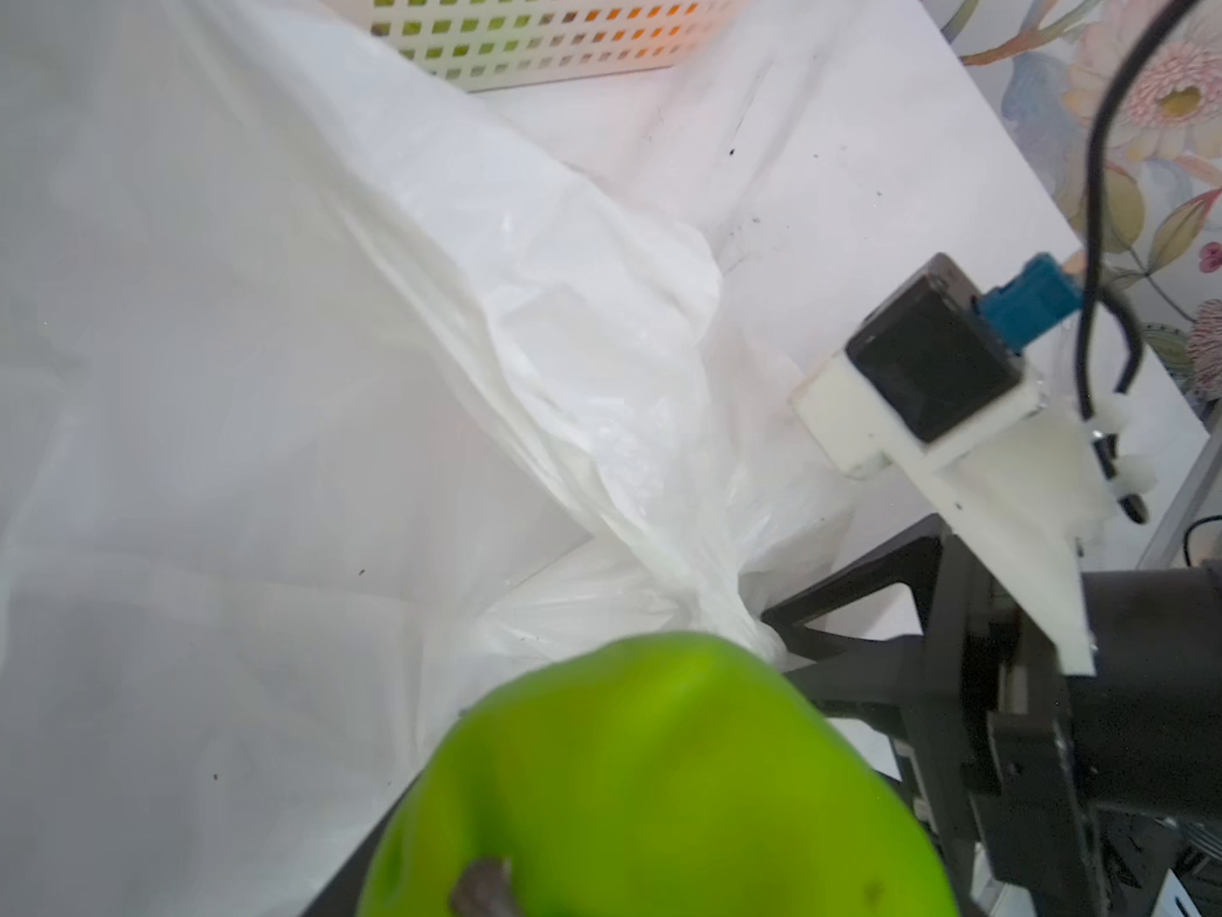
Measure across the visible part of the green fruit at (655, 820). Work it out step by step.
Actual size ~ 5.7 cm
Edge pixels: (392, 820), (912, 820)
Size in the image = 912 - 392 = 520 px
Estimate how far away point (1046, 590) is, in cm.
13.5
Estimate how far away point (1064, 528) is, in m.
0.147
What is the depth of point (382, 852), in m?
0.065
